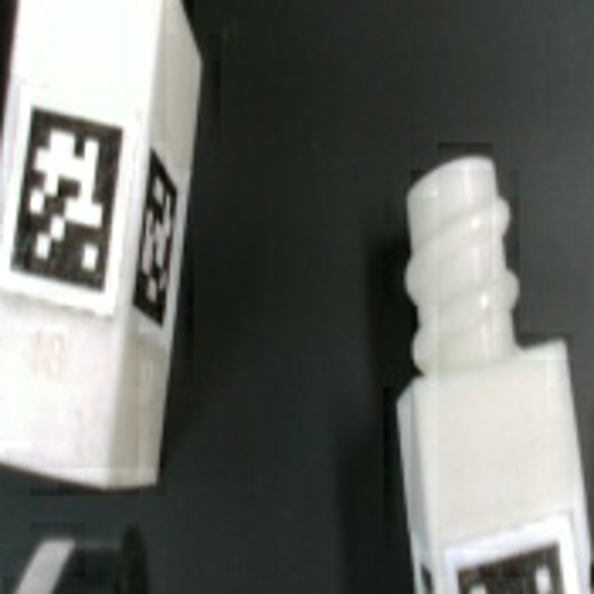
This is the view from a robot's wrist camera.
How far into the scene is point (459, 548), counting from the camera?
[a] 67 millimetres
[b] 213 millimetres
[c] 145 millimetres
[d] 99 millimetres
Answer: d
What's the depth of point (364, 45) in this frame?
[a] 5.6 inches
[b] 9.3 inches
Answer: a
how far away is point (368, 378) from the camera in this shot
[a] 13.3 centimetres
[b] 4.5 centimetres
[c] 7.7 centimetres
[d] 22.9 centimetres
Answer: a
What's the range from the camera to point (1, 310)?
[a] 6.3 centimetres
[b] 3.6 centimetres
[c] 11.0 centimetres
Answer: c
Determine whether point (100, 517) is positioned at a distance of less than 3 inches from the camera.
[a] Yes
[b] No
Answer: b
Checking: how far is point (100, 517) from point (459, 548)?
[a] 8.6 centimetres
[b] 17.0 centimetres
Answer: a
